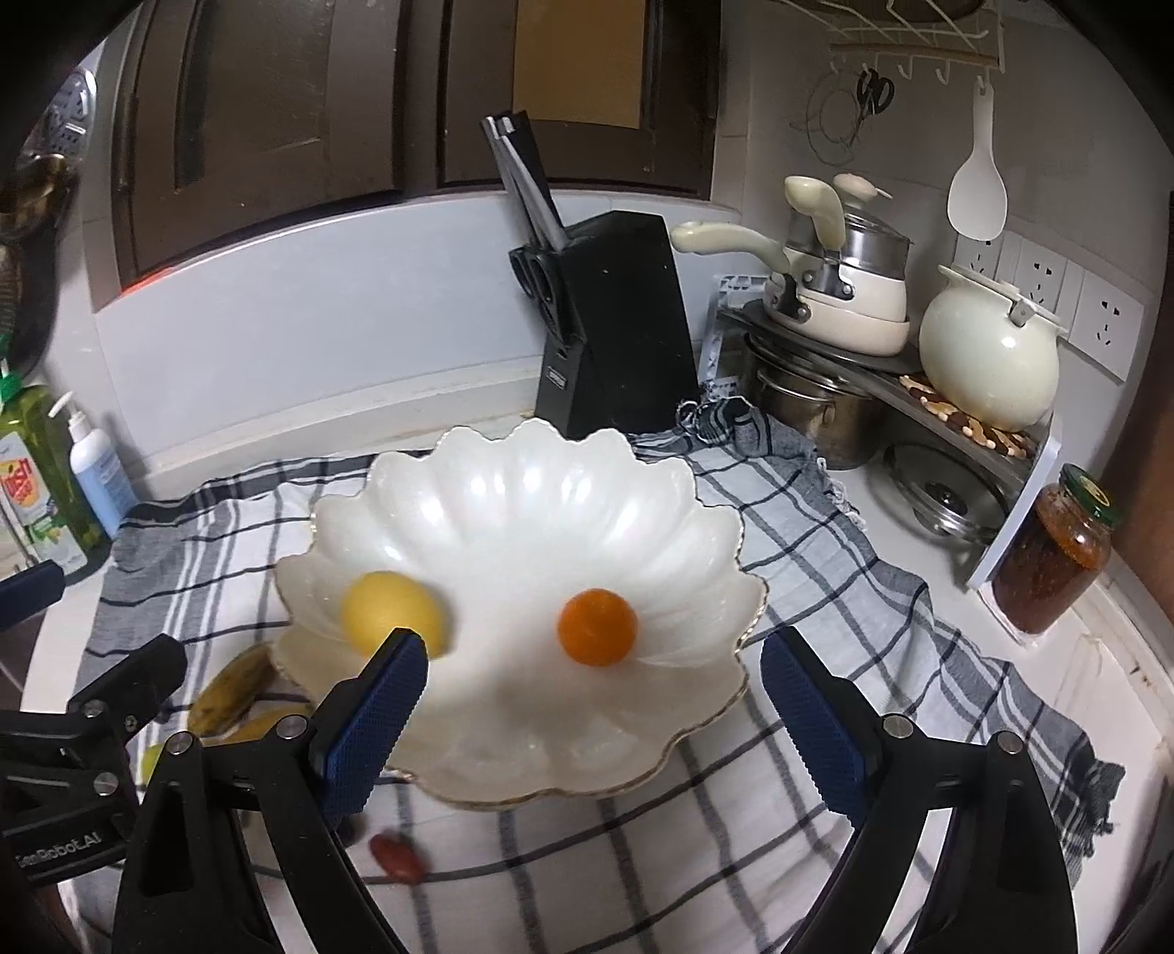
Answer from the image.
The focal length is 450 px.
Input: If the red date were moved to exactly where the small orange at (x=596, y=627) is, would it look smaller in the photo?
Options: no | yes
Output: yes
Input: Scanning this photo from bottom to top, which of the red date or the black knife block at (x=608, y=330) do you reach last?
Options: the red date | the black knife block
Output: the black knife block
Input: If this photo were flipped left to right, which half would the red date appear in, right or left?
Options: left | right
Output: right
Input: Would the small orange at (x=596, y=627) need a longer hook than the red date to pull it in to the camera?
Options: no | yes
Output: yes
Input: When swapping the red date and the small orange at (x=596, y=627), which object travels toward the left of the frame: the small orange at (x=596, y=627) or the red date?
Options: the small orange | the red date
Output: the small orange
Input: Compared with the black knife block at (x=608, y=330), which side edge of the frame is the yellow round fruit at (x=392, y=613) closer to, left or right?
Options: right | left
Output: left
